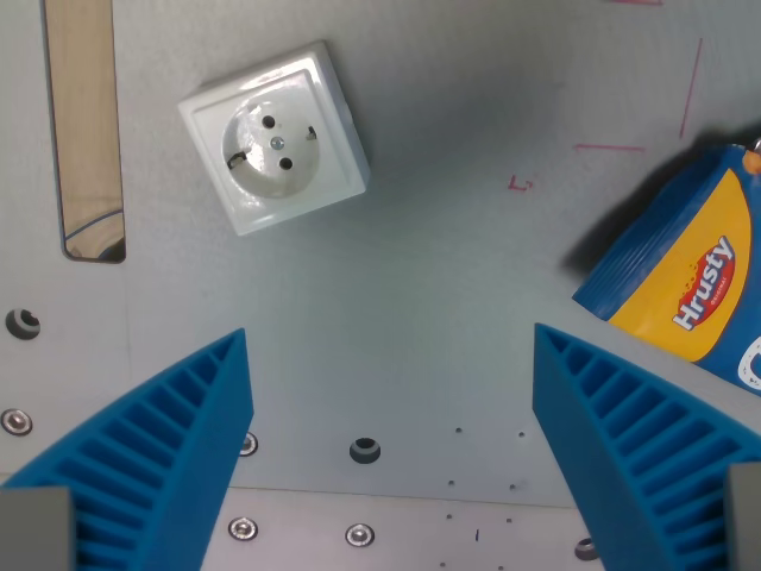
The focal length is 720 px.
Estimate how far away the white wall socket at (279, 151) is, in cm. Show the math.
True size ≈ 6.1 cm
Edge pixels: (249, 70), (303, 213)
Size in the image = √((303 − 249)² + (213 − 70)²) = 153 px
Depth = focal length × true size ÷ size in the image = 720 × 6.1 ÷ 153 = 28.7 cm
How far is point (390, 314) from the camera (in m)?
0.383
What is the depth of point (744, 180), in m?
0.326
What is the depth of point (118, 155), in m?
0.348
